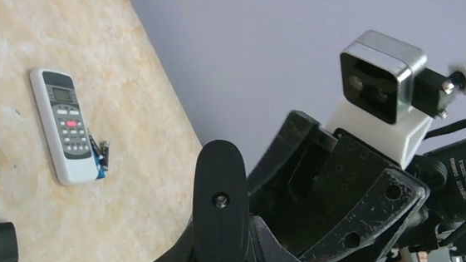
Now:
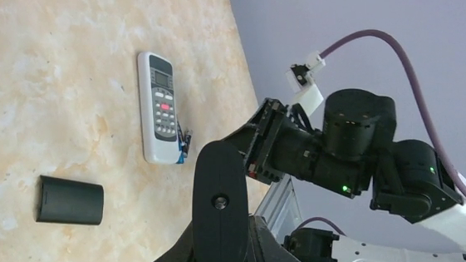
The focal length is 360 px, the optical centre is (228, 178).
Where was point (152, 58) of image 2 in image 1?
[46, 74]
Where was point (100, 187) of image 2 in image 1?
[10, 224]
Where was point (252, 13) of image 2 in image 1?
[155, 7]
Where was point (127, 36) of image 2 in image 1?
[12, 54]
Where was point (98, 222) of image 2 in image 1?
[15, 261]
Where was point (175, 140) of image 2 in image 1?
[90, 156]
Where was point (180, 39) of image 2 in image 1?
[78, 47]
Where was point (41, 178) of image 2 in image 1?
out of view
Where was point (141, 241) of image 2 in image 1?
out of view
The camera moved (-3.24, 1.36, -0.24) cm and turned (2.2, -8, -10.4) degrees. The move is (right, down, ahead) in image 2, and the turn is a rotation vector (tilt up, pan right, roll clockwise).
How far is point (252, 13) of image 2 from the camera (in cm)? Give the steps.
In image 1: (155, 7)
Lens distortion: small
Corrected for the turn = (155, 7) rotated by (-2.2, 8, 10.4) degrees = (236, 20)
Parallax in x = 236 - 252 = -16 px
Pixels from centre = 236 - 228 = 8 px
Depth = (focal length * move right - pixels from centre * move ahead) / parallax = (360 * (-3.24) - 8 * (-0.24)) / (-16) = (-1166.4 - (-1.92)) / (-16) = -1164.48 / (-16) = 72.8 cm
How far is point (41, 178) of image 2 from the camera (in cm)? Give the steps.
In image 1: out of view, so can't triangulate
Depth: about 30.3 cm
